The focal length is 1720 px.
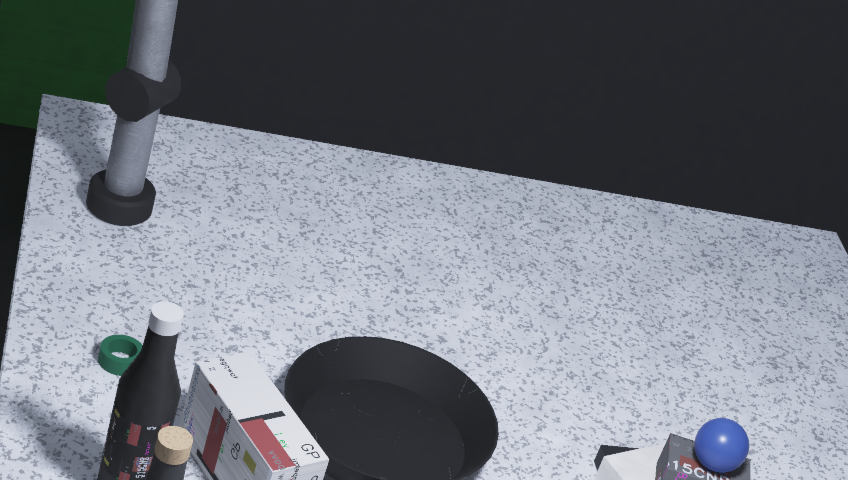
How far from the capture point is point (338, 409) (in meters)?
1.900

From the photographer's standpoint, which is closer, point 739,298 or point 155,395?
point 155,395

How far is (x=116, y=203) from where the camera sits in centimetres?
205.6

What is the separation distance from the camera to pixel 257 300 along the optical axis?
6.658 ft

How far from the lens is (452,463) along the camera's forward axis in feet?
6.159

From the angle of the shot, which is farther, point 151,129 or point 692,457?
point 151,129

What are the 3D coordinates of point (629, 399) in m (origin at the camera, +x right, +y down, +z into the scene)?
(0.247, 0.192, 2.067)

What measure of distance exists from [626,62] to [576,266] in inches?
94.10

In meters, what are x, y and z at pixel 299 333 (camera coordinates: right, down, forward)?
(-0.145, 0.109, 1.999)

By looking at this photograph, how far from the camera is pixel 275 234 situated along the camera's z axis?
215.0 centimetres

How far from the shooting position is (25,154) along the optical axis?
3490 mm

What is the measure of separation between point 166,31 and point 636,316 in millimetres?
709

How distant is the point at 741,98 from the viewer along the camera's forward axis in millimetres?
4596

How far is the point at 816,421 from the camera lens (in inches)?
84.00

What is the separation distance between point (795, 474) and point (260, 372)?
0.679 meters

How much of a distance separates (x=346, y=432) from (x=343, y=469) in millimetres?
101
